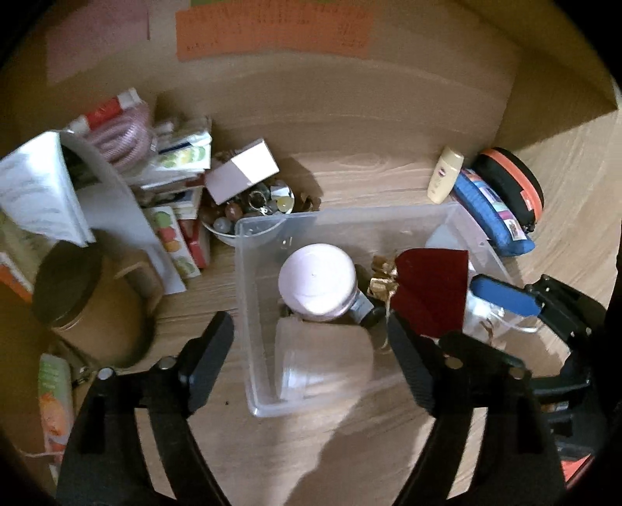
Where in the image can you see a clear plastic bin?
(248, 311)

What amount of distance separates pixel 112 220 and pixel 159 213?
0.042 m

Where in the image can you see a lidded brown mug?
(89, 307)

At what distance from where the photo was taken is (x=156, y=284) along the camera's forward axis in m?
0.186

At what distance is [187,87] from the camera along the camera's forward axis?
0.537 ft

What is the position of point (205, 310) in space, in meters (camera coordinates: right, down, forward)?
(-0.108, 0.056, 0.226)

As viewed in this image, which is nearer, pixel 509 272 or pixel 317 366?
pixel 317 366

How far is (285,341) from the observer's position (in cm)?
15.2

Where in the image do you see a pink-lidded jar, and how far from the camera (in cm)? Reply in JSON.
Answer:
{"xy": [317, 278], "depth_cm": 17.7}

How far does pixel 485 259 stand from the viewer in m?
0.214

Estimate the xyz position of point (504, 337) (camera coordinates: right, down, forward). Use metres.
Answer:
(0.248, 0.104, 0.220)

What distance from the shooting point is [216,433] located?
0.499 feet

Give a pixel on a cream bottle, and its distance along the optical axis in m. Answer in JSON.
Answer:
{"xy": [445, 175], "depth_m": 0.320}

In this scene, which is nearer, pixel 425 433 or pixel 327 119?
pixel 425 433

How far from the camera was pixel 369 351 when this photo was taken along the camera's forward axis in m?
0.160

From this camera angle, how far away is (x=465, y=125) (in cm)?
29.1

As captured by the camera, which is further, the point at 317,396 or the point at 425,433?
the point at 425,433

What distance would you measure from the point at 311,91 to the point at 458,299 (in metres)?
0.244

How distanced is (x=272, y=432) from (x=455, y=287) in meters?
0.192

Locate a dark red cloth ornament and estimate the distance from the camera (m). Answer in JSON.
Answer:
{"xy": [432, 292], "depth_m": 0.173}

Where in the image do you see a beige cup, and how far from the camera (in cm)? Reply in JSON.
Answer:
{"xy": [322, 357], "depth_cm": 14.7}

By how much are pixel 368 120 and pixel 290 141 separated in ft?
0.338

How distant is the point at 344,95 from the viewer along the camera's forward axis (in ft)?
0.742
